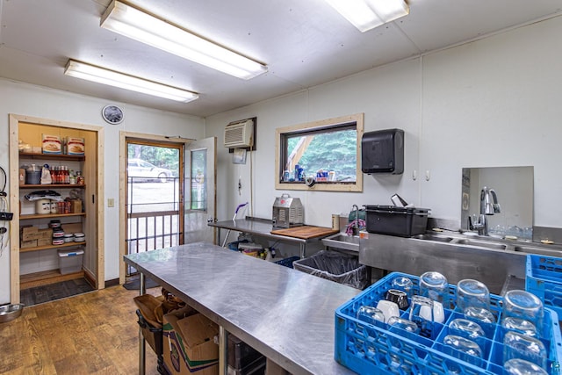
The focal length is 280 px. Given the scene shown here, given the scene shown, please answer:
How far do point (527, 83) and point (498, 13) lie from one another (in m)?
0.53

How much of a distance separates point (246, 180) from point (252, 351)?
3043 millimetres

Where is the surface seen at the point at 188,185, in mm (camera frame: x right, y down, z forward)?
(-1526, -29, 4652)

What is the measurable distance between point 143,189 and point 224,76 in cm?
244

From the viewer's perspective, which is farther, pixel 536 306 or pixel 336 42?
pixel 336 42

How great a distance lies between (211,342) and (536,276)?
4.89ft

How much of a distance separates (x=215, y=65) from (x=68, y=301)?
3.32 meters

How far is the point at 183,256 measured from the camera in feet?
6.63

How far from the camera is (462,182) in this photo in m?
2.28

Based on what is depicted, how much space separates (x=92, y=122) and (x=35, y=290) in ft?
7.90

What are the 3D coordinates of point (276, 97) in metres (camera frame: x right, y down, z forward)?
(-0.06, -1.19, 3.74)

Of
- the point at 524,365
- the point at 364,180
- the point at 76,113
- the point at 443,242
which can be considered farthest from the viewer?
the point at 76,113

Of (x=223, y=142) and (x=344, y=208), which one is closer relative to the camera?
(x=344, y=208)

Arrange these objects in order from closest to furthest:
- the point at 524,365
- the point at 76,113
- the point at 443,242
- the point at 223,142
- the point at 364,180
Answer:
the point at 524,365 < the point at 443,242 < the point at 364,180 < the point at 76,113 < the point at 223,142

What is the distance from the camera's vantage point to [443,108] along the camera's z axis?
7.77ft

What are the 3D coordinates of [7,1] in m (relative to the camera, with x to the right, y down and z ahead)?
(-1.72, -1.17, 1.77)

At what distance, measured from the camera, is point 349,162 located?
123 inches

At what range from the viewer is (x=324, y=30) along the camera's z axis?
82.0 inches

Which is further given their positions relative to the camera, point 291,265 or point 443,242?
point 291,265

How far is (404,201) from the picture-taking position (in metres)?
2.48

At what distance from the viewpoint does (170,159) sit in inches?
187

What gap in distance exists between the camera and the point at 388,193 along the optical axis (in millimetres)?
2701

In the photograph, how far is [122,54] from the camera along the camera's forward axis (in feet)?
8.13
